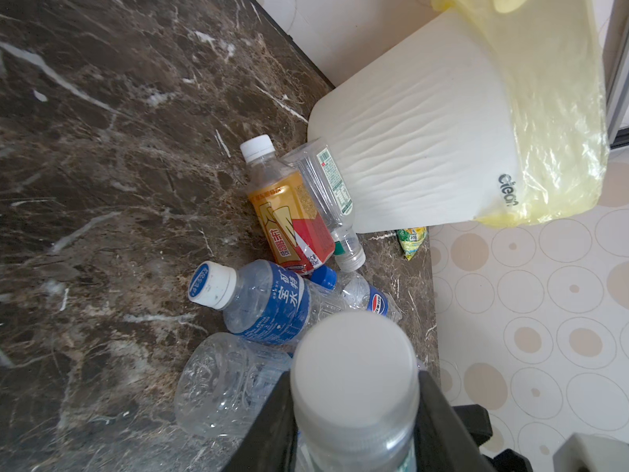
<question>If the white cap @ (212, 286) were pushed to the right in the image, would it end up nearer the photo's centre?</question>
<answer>yes</answer>
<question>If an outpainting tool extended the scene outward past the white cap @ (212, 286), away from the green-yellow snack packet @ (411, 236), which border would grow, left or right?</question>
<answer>left</answer>
